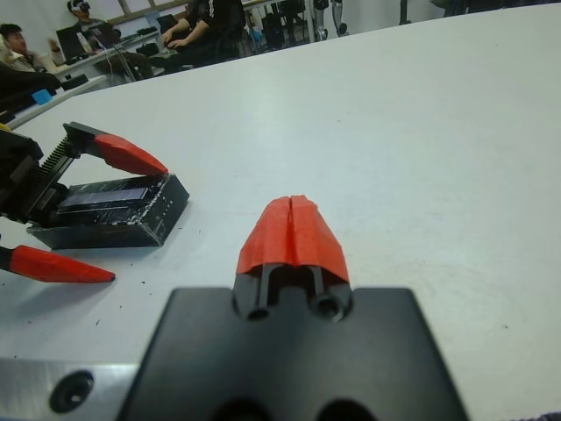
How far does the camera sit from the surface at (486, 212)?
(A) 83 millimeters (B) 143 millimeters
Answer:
B
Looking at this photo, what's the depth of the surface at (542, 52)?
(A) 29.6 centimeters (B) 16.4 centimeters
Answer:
A
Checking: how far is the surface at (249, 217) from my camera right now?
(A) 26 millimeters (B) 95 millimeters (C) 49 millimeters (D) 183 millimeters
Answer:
D
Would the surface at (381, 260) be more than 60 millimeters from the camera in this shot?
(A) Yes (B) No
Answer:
A
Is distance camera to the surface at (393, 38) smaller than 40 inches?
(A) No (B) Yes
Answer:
B
